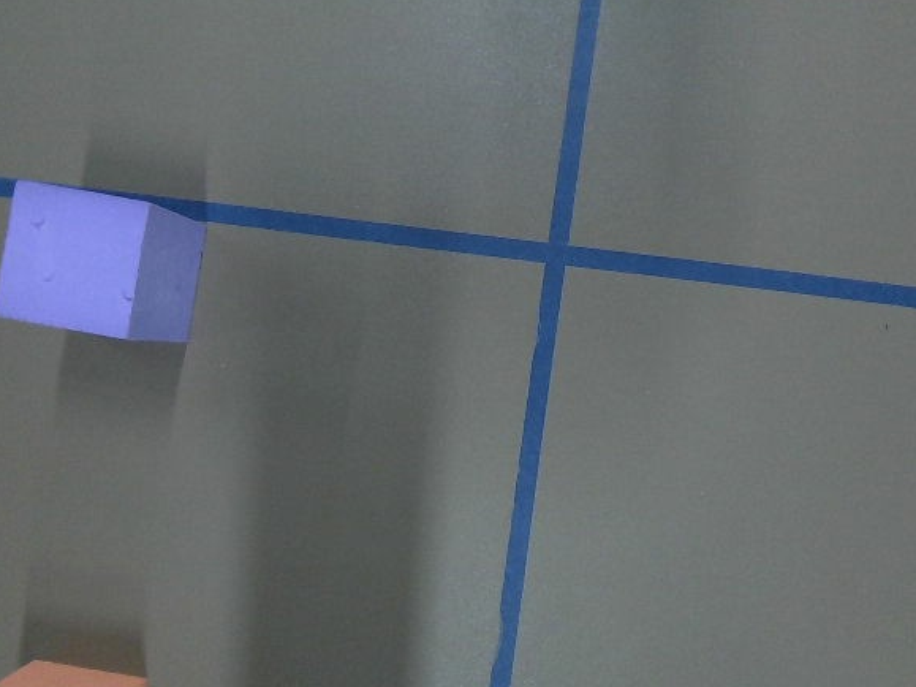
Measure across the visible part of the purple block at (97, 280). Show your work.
Actual size ≈ 5.9 cm
Edge pixels: (89, 331), (112, 197)
Size in the image = √((112 - 89)² + (331 - 197)²) = 136 px
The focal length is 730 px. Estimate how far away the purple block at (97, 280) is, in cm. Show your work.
Depth = focal length × actual size / size in the image = 730 × 5.9 / 136 = 31.7 cm
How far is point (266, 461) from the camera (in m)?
0.372
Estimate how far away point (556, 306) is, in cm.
36.8
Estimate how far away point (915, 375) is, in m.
0.361
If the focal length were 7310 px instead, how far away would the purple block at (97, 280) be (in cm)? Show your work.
Depth = focal length × actual size / size in the image = 7310 × 5.9 / 136 = 317.1 cm
